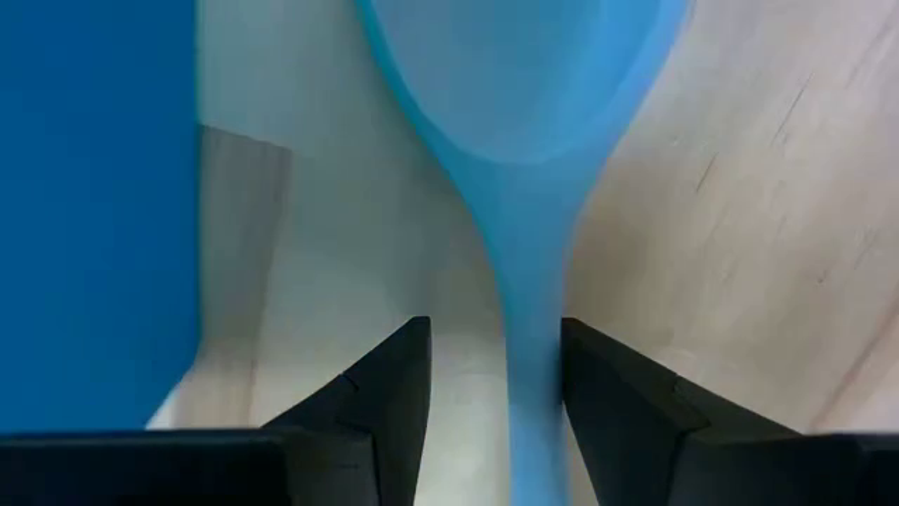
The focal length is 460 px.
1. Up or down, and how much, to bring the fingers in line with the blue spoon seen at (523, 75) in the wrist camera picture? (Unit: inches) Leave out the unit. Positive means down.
-2.3
